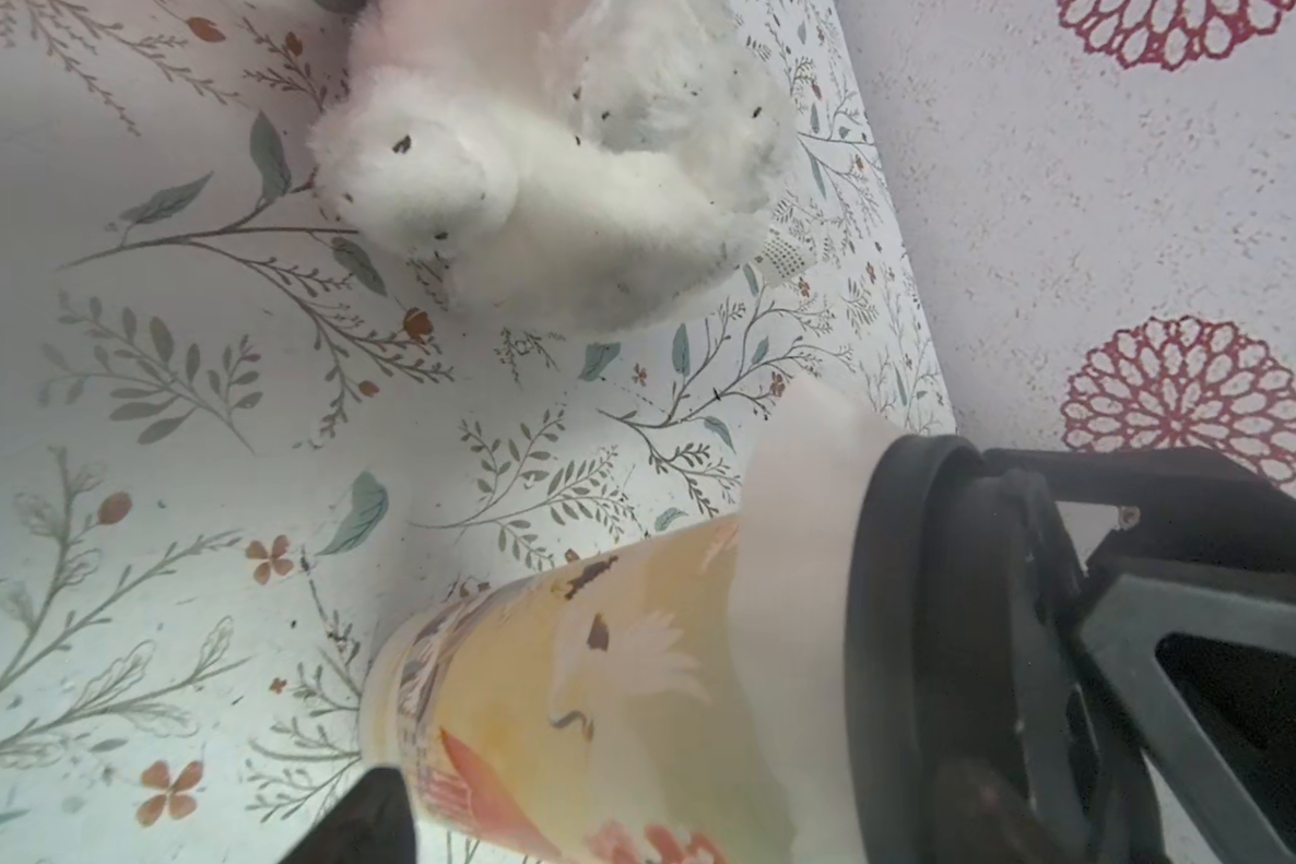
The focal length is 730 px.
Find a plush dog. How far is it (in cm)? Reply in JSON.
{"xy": [617, 174], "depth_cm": 22.8}
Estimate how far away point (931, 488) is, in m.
0.12
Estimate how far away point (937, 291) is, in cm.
73.2
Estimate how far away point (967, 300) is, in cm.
71.5
